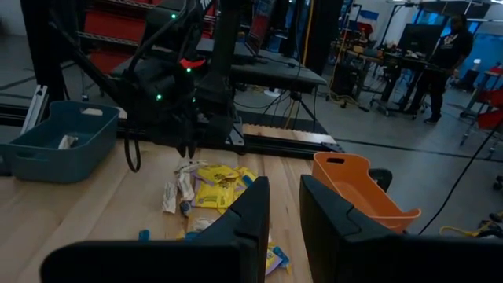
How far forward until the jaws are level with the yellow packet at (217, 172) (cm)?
38.7 centimetres ahead.

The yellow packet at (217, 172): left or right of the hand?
Hmm, left.

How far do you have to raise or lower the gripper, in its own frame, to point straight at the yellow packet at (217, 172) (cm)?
You'd move 19.2 centimetres down.

